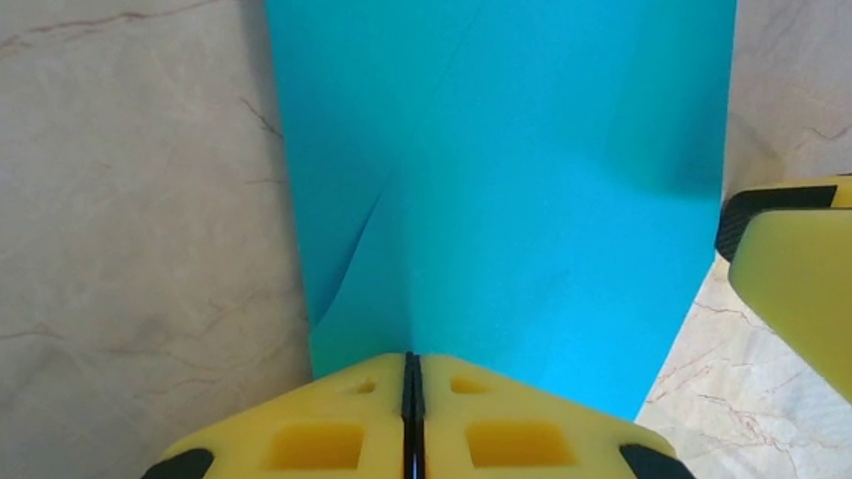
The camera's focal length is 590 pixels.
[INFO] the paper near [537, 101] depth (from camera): 9.4 cm
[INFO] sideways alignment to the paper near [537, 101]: right: 2.0 cm
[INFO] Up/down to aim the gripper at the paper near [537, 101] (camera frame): up
